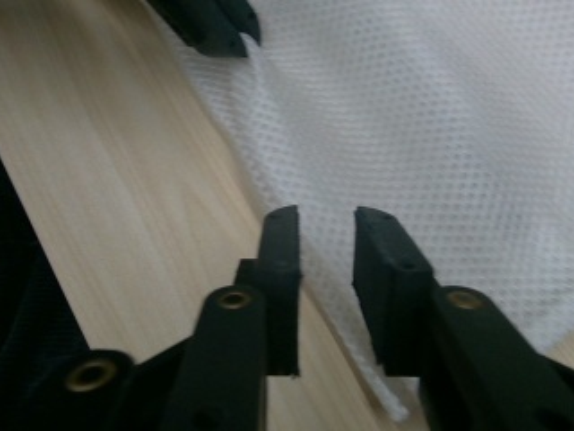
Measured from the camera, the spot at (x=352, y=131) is 0.165 meters away.
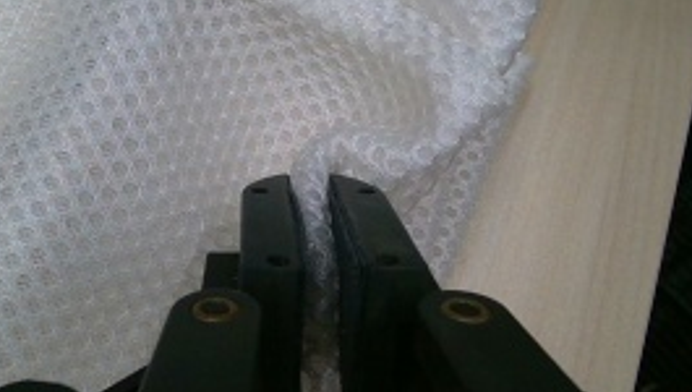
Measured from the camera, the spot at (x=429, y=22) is 0.110 meters away.
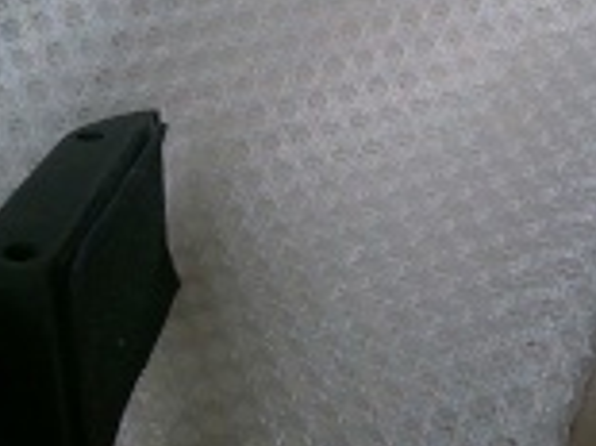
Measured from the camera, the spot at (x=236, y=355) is 0.099 meters away.
